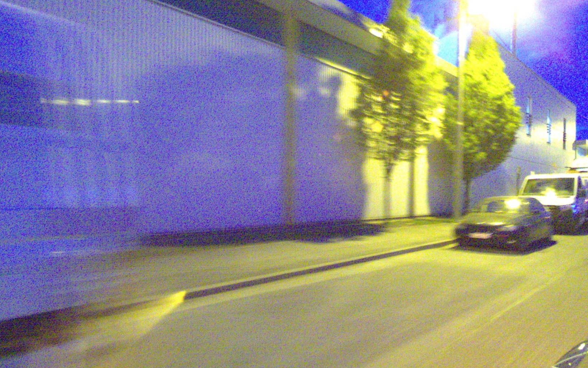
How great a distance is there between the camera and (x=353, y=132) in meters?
14.6

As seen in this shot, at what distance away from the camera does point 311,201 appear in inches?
509

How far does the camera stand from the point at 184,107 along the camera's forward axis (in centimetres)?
955

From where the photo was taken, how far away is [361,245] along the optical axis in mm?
9219

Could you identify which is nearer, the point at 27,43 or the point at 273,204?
the point at 27,43

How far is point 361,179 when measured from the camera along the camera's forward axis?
1498 cm

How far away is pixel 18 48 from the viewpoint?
6.67ft

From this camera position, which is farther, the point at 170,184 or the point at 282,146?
the point at 282,146

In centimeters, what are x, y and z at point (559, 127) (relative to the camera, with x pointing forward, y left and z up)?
(3782, -2677, 548)

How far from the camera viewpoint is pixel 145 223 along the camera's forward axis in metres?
8.78

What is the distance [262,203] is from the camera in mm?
11353

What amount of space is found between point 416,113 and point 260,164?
6.05 metres

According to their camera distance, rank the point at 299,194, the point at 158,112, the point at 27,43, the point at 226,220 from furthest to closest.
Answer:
the point at 299,194
the point at 226,220
the point at 158,112
the point at 27,43

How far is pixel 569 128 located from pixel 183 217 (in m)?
46.2

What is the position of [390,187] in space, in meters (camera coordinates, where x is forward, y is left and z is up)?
(16.50, -4.36, -0.15)

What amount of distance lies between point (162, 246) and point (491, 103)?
53.7 ft

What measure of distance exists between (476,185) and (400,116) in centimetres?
1319

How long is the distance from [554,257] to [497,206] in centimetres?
338

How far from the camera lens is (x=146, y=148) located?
8795mm

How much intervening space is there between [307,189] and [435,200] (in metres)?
9.78

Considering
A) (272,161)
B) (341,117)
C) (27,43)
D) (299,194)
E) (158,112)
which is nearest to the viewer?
(27,43)

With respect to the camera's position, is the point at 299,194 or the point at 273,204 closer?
the point at 273,204

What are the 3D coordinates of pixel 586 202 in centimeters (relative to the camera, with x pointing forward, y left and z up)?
(1461, -1137, -69)
